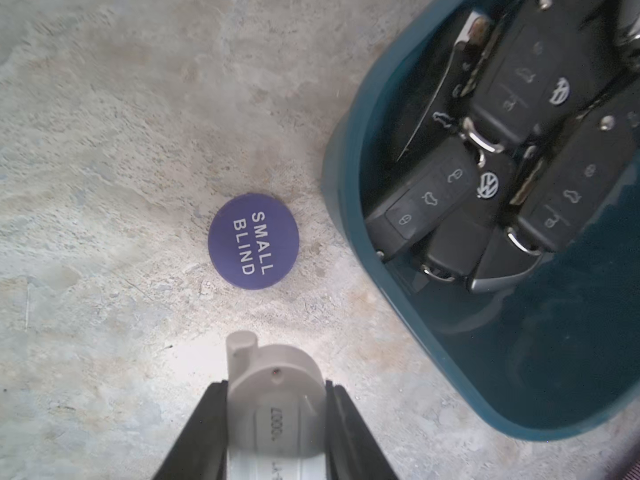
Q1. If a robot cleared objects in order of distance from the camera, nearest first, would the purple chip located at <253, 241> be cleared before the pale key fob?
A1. No.

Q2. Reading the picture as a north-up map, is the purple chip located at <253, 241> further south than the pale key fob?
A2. No.

